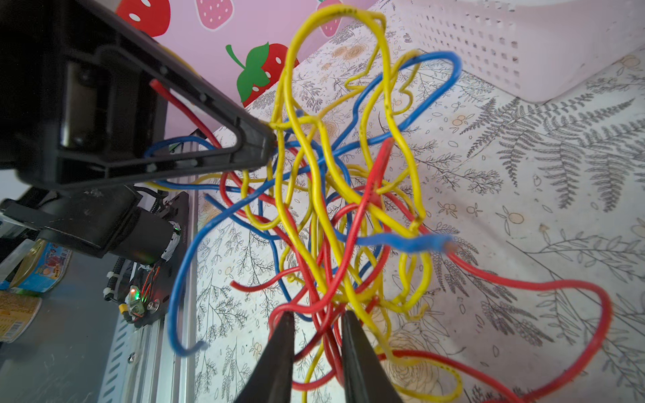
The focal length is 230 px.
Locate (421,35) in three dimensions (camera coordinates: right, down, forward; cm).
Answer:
(12.6, -18.4, 27.6)

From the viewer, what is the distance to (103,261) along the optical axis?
41.3cm

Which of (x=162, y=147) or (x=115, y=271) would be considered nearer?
(x=162, y=147)

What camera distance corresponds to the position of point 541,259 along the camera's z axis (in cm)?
14.5

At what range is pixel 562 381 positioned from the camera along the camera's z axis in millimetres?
117

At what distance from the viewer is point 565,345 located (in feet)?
0.401

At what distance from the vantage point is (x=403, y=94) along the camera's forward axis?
0.932 ft

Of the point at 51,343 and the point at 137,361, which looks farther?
the point at 51,343

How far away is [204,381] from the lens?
0.684ft

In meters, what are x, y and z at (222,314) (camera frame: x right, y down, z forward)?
(-0.102, 0.117, 0.238)

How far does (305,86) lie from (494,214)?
14.06 inches

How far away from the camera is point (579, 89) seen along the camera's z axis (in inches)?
7.41

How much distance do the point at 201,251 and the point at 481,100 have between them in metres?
0.370

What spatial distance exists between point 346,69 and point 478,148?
260mm

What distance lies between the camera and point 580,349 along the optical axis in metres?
0.119

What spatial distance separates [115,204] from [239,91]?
14.49 inches

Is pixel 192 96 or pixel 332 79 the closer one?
pixel 192 96

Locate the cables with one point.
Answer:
[342, 209]
